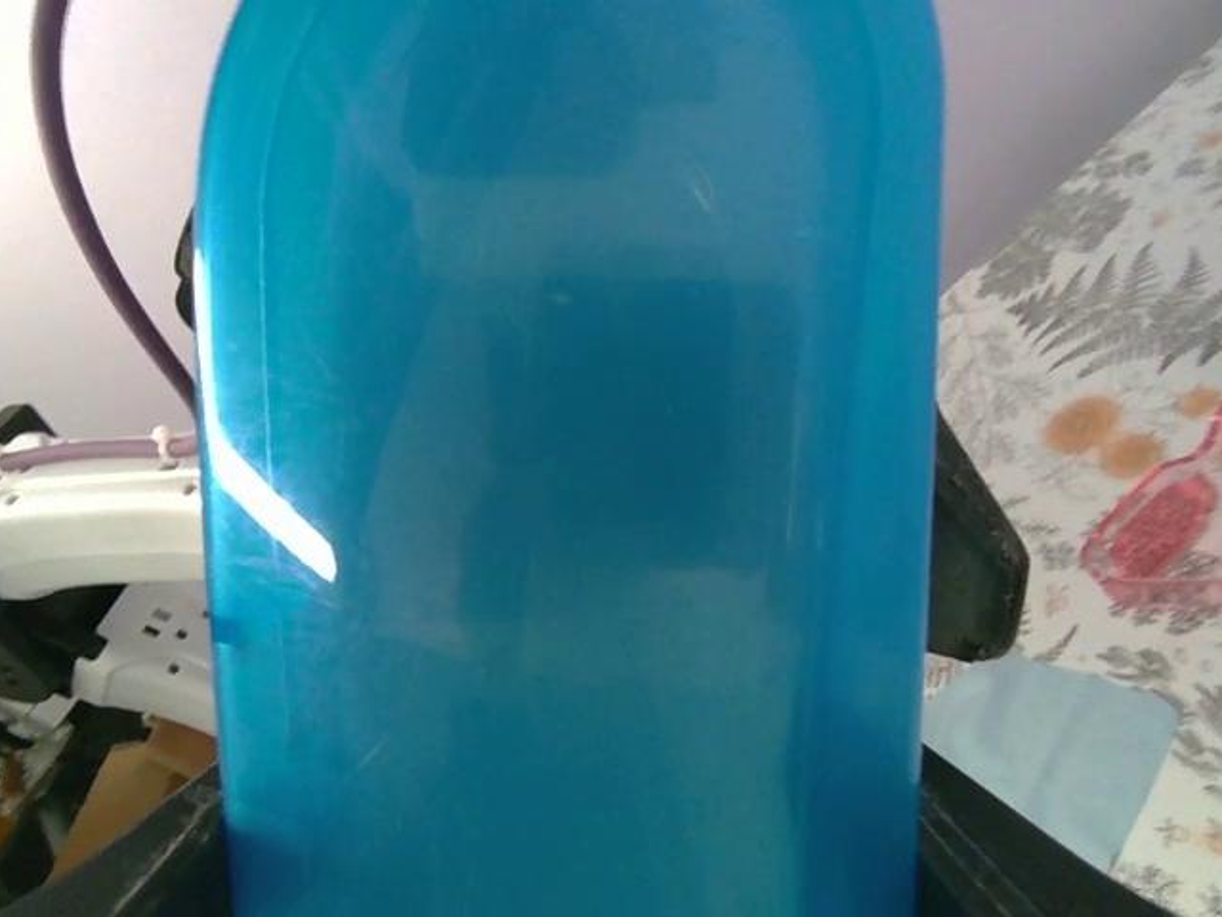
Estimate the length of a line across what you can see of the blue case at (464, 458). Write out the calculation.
Actual size ≈ 6.0 cm
Edges: (205, 458), (930, 458)
Apparent size = 930 - 205 = 725 px
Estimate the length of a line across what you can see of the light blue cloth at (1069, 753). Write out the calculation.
Actual size ≈ 10.2 cm
Edges: (942, 690), (1149, 793)
Apparent size = sqrt((1149 - 942)^2 + (793 - 690)^2) = 231 px
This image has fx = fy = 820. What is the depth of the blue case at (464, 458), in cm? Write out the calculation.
Distance = focal length * actual size / apparent size = 820 * 6.0 / 725 = 6.8 cm
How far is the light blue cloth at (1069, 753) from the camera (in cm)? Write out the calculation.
Distance = focal length * actual size / apparent size = 820 * 10.2 / 231 = 36.2 cm
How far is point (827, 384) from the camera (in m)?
0.064
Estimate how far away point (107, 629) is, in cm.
40.3
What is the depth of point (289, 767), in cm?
7.0
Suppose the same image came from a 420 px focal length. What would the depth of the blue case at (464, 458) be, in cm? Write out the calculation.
Distance = focal length * actual size / apparent size = 420 * 6.0 / 725 = 3.5 cm
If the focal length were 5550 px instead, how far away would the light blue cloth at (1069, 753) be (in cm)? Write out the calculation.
Distance = focal length * actual size / apparent size = 5550 * 10.2 / 231 = 245.1 cm
